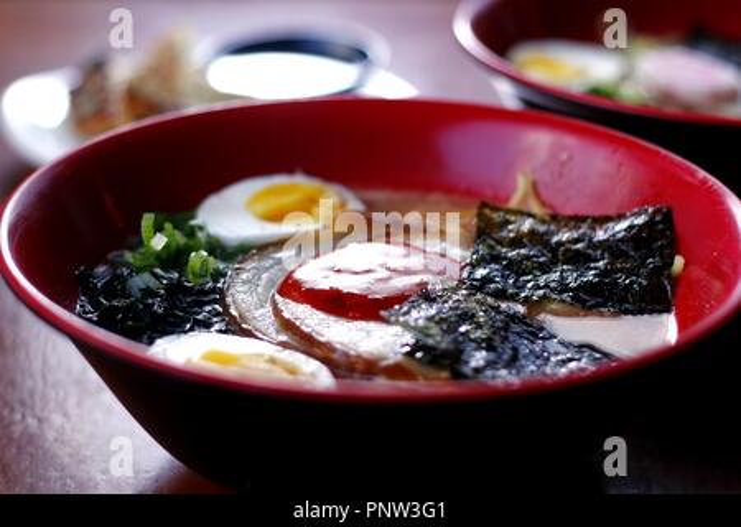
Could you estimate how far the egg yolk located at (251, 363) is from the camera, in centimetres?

42.8 centimeters.

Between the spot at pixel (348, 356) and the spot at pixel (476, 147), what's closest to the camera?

The spot at pixel (348, 356).

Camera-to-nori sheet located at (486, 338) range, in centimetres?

43.7 centimeters.

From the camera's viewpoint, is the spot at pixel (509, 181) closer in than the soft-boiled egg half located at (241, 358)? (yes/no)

No.

